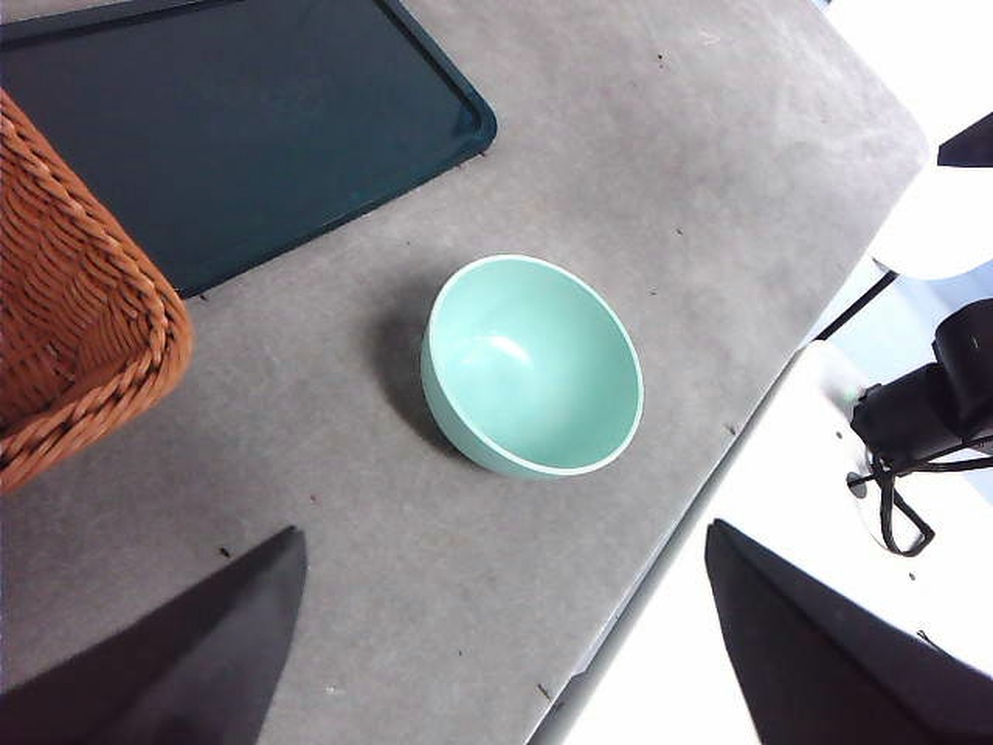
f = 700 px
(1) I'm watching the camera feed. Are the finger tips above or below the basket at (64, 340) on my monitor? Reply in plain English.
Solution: In the photo, the finger tips are below the basket at (64, 340).
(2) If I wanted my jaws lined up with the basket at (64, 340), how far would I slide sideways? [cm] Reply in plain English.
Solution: With respect to the gripper tips, the lateral displacement of the basket at (64, 340) is 18.0 cm to the left.
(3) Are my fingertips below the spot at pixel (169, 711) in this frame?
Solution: No.
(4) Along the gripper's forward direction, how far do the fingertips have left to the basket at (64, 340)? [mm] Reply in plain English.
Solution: To be level with the basket at (64, 340), the gripper must still advance 166 mm.
